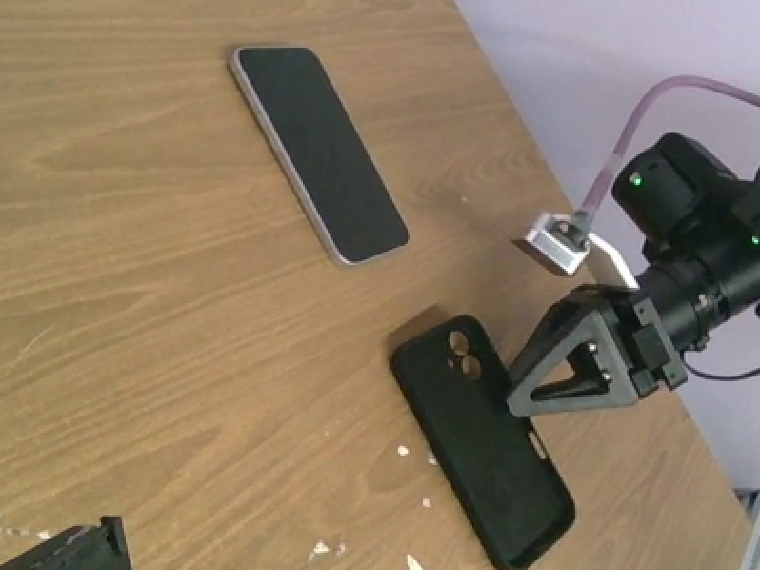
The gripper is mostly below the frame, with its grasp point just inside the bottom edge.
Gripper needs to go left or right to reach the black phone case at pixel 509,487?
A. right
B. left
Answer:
A
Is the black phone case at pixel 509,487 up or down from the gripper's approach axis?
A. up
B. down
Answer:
B
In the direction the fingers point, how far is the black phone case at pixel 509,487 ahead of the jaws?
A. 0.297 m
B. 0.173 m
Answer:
A
